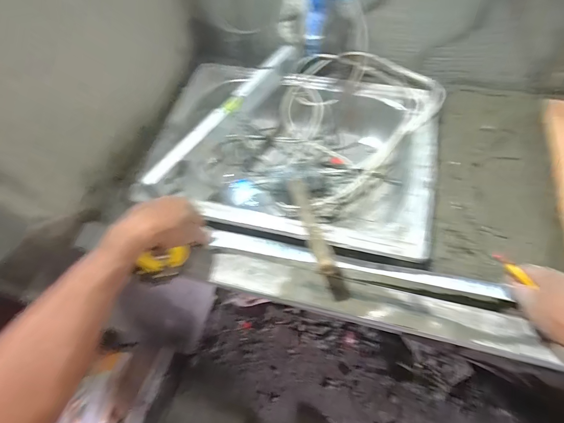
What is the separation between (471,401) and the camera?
1.172 meters

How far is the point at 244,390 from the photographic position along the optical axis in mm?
1257

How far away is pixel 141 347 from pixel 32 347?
3.591 ft

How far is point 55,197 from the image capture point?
1.612ft

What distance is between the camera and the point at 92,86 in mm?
530

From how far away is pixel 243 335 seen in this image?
1343 mm

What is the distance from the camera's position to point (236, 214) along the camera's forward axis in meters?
0.589

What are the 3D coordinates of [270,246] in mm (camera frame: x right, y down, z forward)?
(-19, 56, 516)

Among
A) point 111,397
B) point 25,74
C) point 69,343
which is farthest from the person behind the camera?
point 111,397

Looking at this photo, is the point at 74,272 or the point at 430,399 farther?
the point at 430,399

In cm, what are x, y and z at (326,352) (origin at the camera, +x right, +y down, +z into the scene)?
(18.2, 57.6, 130.4)

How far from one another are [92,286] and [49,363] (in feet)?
0.234

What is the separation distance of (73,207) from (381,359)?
3.926ft

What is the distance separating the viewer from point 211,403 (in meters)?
1.235

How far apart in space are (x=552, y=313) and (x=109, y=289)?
496mm

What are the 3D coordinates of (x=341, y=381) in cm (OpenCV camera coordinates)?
(23.2, 66.7, 125.6)

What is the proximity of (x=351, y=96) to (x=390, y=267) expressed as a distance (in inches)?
15.63

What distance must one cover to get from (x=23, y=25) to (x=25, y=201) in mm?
226

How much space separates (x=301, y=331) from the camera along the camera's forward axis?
4.405 feet

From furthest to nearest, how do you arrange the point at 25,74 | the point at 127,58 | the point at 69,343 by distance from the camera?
the point at 127,58 > the point at 25,74 > the point at 69,343

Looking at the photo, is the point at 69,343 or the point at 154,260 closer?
the point at 69,343

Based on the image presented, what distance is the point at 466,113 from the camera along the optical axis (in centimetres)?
69.6

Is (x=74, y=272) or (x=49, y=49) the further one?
(x=49, y=49)
